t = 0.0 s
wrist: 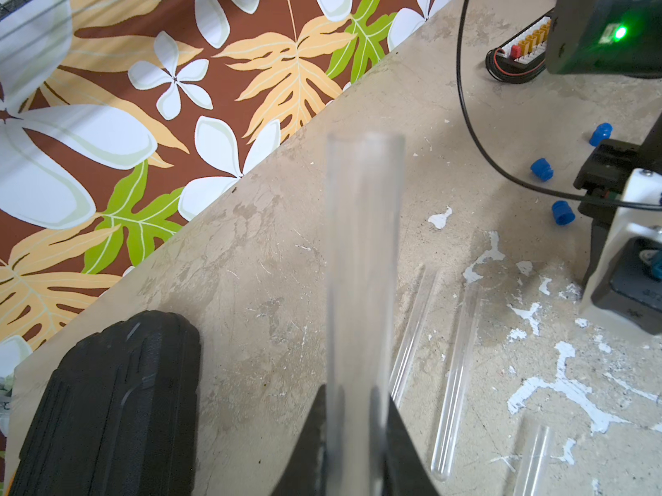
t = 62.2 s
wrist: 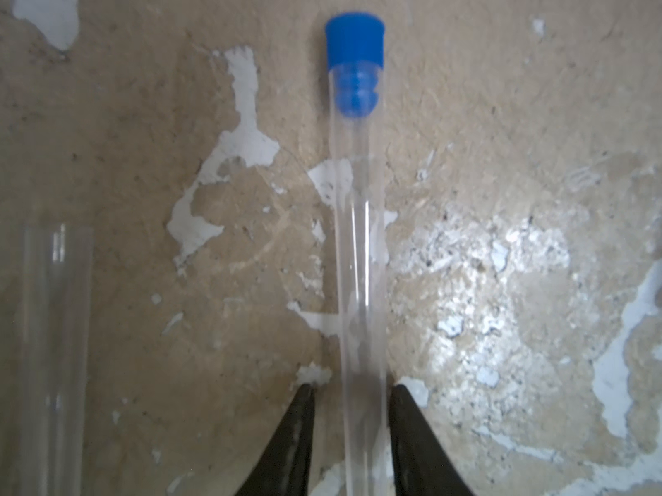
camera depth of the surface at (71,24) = 91 mm
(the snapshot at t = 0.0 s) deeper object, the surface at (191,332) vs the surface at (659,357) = the surface at (191,332)
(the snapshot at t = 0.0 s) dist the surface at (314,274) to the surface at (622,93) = 427 mm
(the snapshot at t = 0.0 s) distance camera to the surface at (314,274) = 343 mm
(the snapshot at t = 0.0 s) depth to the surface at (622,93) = 308 mm
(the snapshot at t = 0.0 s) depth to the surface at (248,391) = 300 mm
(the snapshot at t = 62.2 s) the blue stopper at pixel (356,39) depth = 71 mm
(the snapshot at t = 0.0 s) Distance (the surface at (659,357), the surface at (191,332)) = 431 mm
